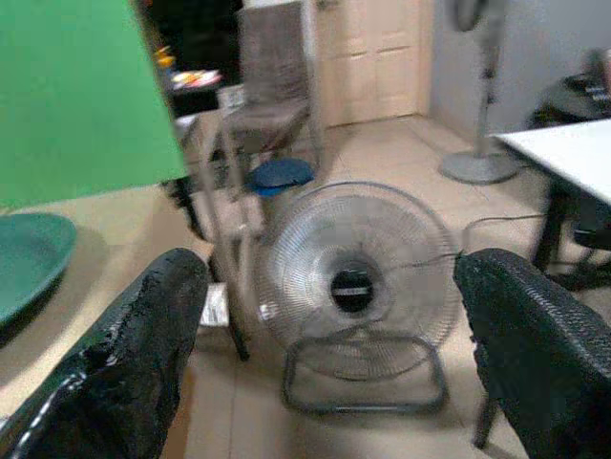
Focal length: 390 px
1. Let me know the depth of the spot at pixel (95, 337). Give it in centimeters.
6.3 centimeters
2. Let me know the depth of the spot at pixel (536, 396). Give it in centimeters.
6.9 centimeters
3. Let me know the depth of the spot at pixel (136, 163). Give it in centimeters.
48.4 centimeters
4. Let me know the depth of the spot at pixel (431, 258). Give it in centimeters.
75.4 centimeters
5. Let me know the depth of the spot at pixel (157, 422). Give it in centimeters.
6.7 centimeters
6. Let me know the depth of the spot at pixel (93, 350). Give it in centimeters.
6.1 centimeters
